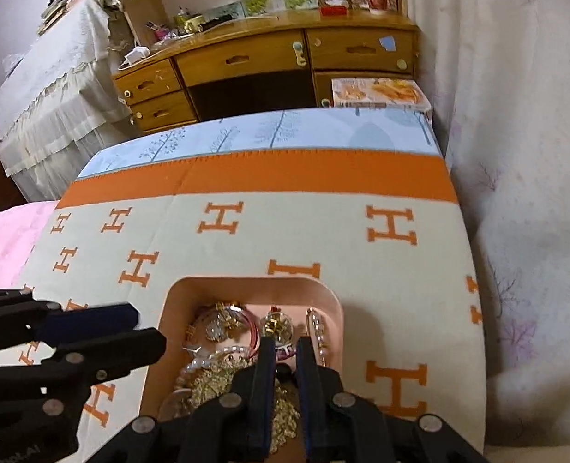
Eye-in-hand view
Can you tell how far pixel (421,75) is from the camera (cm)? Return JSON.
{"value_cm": 73.0}
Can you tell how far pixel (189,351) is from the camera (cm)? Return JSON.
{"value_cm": 19.9}
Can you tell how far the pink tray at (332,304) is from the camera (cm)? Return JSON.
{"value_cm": 18.1}
